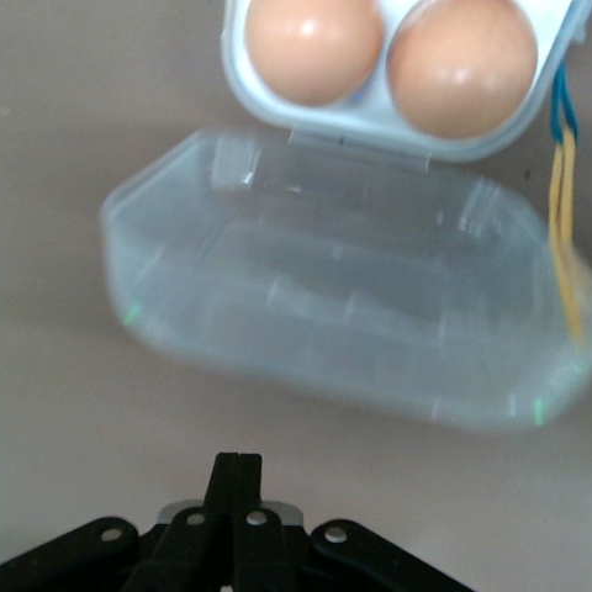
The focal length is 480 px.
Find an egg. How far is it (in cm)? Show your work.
Location: (315, 49)
Opposite edges: (248, 53), (380, 53)
Size in the image = 380 - 248 = 132 px
True size ~ 4.1 cm
Distance = focal length * true size / size in the image = 480 * 4.1 / 132 = 14.9 cm
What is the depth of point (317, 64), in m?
0.142
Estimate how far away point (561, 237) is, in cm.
19.5
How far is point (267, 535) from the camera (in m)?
0.110
